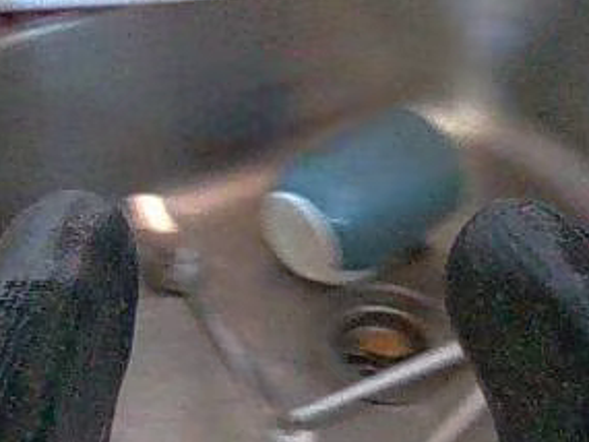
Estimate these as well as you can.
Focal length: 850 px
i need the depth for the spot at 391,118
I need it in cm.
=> Roughly 48.3 cm.
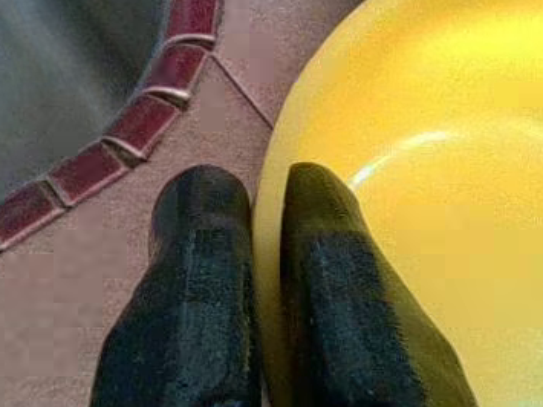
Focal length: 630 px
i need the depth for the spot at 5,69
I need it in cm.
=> Roughly 32.9 cm.
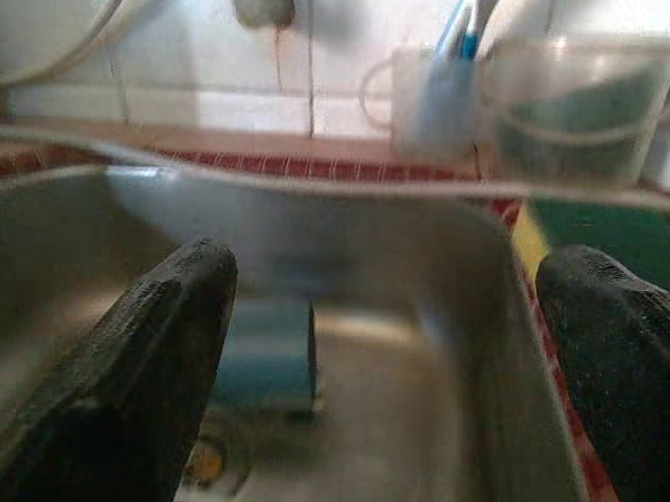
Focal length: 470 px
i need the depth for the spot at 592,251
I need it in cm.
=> Roughly 9.2 cm.
